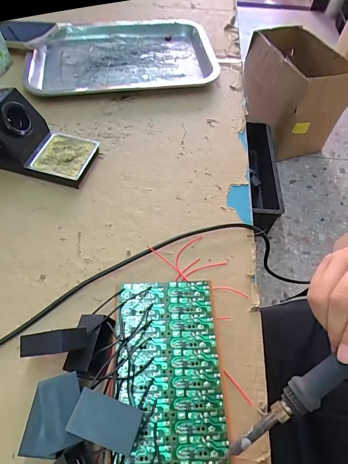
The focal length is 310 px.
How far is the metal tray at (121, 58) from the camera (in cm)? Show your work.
Edges: (23, 73), (217, 58)
Actual size ~ 33.5 cm
Size in pixels = sqrt((217 - 23)**2 + (73 - 58)**2) = 195 px
Depth = focal length * actual size / size in pixels = 310 * 33.5 / 195 = 53.3 cm
